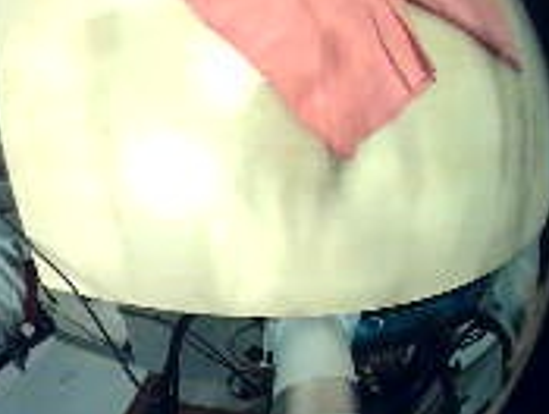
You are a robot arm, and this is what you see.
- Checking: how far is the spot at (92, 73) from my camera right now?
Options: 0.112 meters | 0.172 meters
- 0.172 meters
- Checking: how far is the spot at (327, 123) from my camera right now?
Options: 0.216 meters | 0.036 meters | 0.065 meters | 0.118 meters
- 0.216 meters
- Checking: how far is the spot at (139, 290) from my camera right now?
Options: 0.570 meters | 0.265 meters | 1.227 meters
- 0.265 meters
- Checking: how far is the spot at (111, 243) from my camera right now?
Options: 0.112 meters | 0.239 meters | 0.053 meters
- 0.239 meters
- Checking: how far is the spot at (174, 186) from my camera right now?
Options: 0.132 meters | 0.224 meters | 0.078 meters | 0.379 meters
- 0.224 meters
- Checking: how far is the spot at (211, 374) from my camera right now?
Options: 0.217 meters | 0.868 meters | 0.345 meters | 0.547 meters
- 0.547 meters
